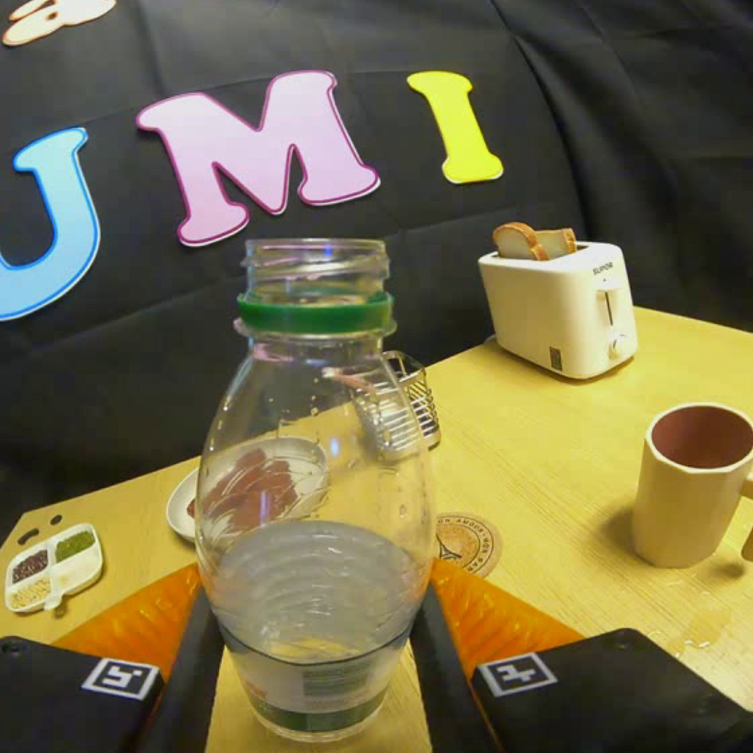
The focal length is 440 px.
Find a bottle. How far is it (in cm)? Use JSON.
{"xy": [315, 468], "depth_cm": 8.4}
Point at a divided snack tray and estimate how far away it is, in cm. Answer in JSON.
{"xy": [58, 573], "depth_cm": 36.9}
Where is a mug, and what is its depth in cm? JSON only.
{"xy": [685, 519], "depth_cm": 17.5}
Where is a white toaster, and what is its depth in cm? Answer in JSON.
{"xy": [560, 300], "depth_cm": 45.5}
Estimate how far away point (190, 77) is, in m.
0.545
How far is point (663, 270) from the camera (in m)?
0.842
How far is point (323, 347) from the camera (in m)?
0.085
